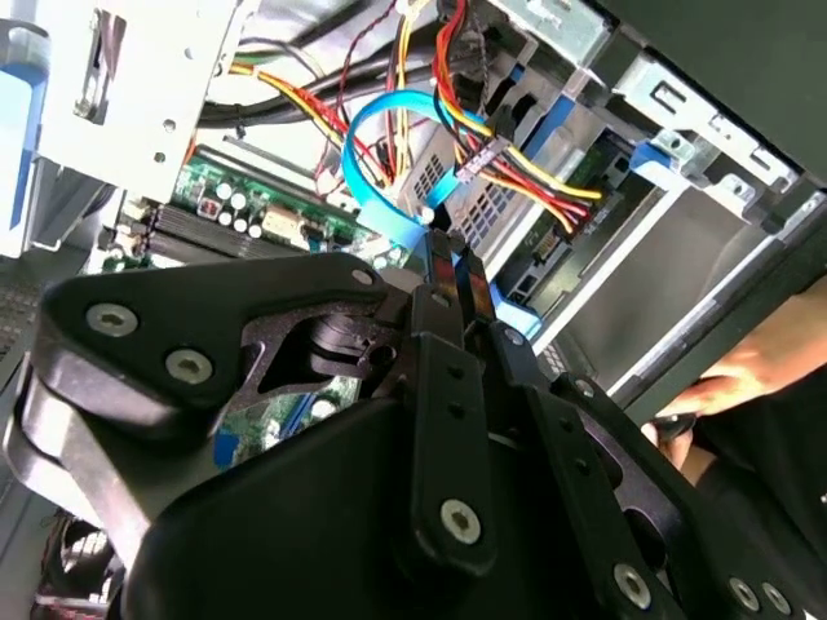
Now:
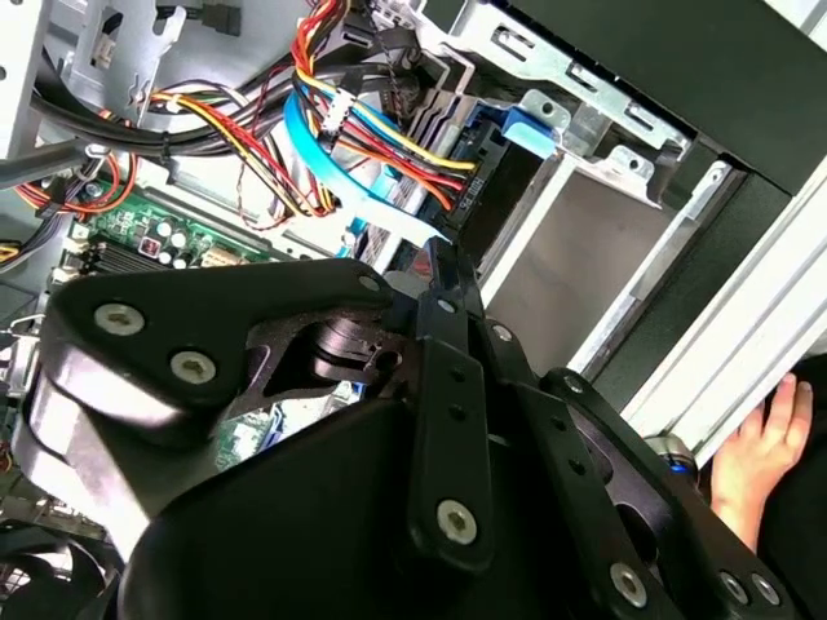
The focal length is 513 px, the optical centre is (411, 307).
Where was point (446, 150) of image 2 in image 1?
[568, 174]
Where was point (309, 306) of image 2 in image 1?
on the gripper
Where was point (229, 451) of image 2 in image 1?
hidden
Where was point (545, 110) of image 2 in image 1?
[673, 145]
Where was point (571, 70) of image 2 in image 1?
[713, 120]
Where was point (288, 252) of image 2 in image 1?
[342, 206]
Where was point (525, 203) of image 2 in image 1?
[633, 219]
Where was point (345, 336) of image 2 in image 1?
moved
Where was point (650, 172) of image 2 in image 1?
[751, 196]
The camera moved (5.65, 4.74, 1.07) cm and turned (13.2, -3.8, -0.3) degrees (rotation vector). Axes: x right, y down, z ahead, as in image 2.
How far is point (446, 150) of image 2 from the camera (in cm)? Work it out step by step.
Same point in image 1: (568, 174)
Lens distortion: small
With the camera's turn undone = (568, 174) rotated by (-13.2, 3.8, 0.3) degrees = (601, 294)
Disparity in x = 601 - 446 = 155 px
Pixels from centre = 601 - 411 = 190 px
Depth = (focal length * move right - pixels from centre * move ahead) / disparity = (513 * 5.65 - 190 * 1.07) / 155 = (2898.45 - 203.3) / 155 = 2695.15 / 155 = 17.4 cm
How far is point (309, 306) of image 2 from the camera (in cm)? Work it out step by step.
Same point in image 1: it moves with the camera, so can't triangulate
Depth ≈ 9.7 cm
